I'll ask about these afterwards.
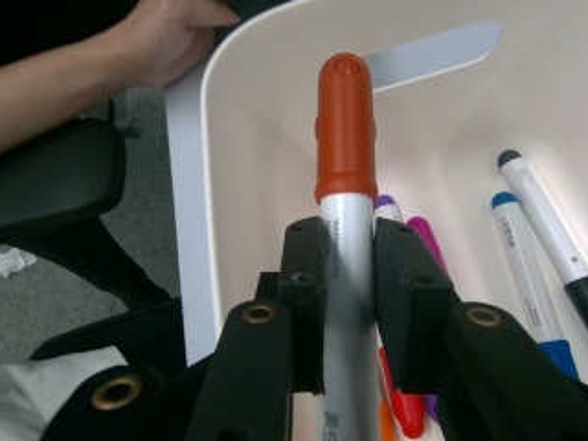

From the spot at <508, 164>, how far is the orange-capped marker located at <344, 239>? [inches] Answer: 7.6 inches
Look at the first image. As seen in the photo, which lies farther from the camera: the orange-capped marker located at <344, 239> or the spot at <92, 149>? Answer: the spot at <92, 149>
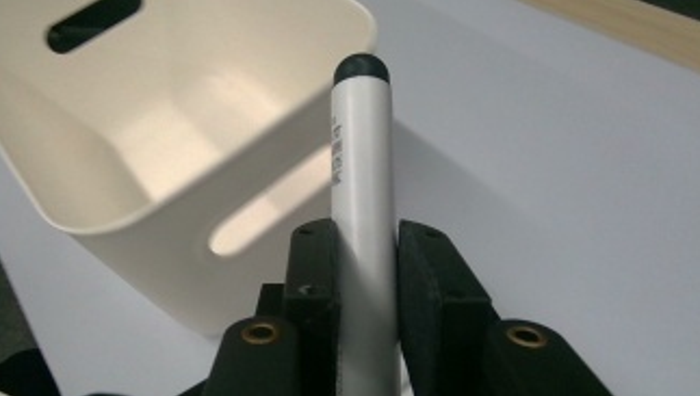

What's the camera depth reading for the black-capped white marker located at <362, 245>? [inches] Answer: 3.8 inches
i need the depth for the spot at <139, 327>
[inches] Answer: 12.3 inches
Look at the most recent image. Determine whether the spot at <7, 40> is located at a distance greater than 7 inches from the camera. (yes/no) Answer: yes
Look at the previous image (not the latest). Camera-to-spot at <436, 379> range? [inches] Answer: 2.9 inches
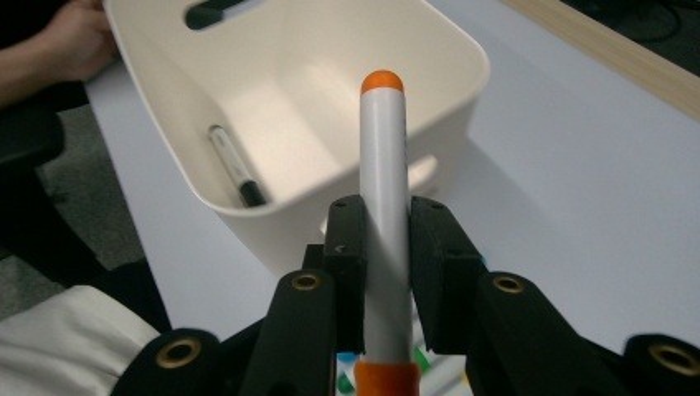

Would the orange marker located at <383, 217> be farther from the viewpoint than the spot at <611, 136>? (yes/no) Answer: no
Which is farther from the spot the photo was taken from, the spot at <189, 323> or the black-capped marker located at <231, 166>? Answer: the black-capped marker located at <231, 166>
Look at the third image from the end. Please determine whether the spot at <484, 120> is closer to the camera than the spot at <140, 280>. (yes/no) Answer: yes
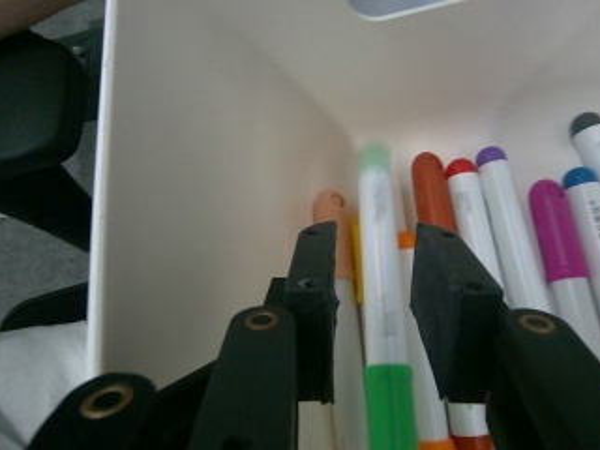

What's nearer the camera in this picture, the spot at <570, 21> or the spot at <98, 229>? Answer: the spot at <98, 229>
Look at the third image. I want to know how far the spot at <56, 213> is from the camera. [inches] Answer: 18.1 inches
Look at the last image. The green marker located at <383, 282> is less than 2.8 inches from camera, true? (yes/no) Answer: no
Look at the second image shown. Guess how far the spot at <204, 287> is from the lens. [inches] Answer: 9.5 inches
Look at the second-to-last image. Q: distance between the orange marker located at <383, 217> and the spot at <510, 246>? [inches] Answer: 9.6 inches
